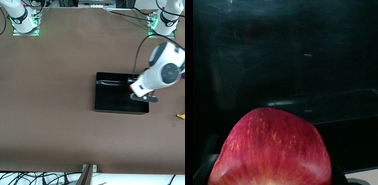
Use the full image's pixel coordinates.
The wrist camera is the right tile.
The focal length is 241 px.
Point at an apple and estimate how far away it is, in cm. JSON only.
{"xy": [268, 160], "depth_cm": 11.4}
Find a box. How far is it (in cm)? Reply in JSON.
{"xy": [298, 45], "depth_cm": 32.7}
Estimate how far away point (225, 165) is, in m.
0.12
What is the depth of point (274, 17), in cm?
31.0
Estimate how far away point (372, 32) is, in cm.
33.7
